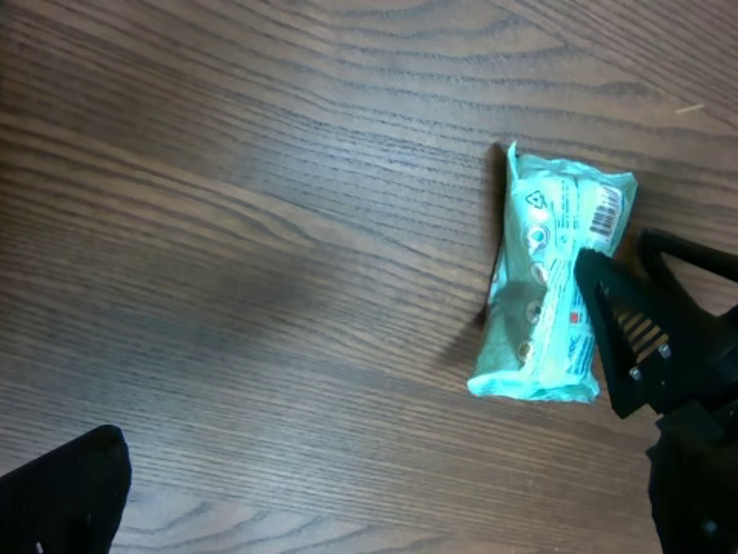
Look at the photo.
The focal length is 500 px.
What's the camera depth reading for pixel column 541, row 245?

Estimated at 23.8 cm.

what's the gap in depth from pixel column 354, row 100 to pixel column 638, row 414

Looks like 7.6 cm.

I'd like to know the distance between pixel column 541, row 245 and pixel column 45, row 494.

I'd say 21.6 cm.

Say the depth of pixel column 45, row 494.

Roughly 7.2 cm from the viewpoint.

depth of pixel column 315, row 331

About 25.4 cm from the camera.

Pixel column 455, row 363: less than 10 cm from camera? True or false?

false

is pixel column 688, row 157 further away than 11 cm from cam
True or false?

true

